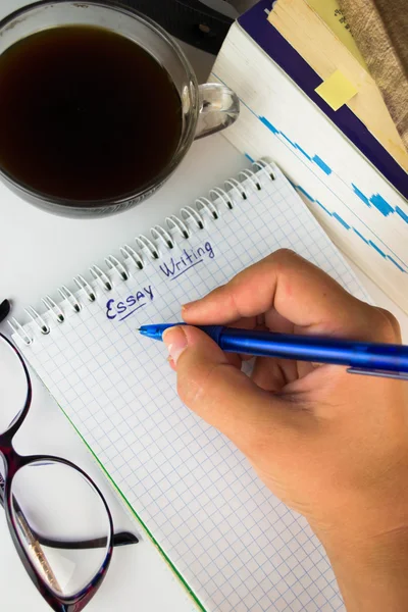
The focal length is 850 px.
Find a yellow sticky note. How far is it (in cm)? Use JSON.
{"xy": [337, 90], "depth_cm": 27.9}
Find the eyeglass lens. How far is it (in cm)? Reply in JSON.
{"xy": [58, 521], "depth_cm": 30.7}
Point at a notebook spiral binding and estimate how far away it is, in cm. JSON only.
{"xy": [143, 247], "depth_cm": 31.2}
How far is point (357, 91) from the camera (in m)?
0.278
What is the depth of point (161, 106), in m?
0.288
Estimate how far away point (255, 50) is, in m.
0.280
